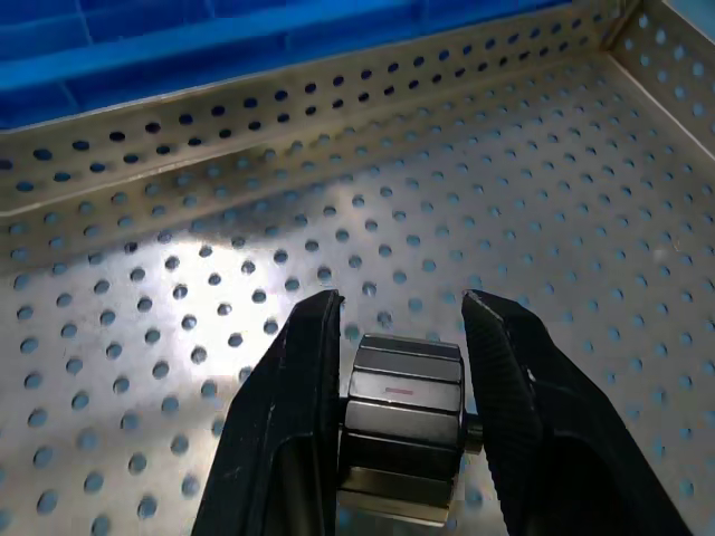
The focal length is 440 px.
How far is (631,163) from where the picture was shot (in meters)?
0.24

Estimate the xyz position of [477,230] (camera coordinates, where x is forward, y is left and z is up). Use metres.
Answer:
(0.212, -0.061, 0.019)

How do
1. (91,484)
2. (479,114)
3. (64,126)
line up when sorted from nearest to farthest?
(91,484)
(64,126)
(479,114)

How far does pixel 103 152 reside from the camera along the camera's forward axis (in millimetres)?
192

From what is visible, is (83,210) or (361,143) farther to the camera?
(361,143)

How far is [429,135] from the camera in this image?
23.7 cm

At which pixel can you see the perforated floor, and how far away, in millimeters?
(225, 278), 191 millimeters

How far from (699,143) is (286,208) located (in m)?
0.24

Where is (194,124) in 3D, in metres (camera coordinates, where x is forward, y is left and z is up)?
(0.201, 0.071, 0.067)

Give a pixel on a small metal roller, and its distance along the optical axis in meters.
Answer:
(401, 420), 0.084 meters

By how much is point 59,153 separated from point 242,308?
101 mm

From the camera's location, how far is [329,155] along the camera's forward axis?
226mm

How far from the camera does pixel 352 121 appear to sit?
9.35 inches

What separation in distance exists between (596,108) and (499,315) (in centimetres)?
23.3

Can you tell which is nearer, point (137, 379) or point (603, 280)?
point (137, 379)

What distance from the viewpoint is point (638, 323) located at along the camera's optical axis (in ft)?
0.64

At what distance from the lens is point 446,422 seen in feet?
0.28

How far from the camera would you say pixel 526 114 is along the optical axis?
0.25m
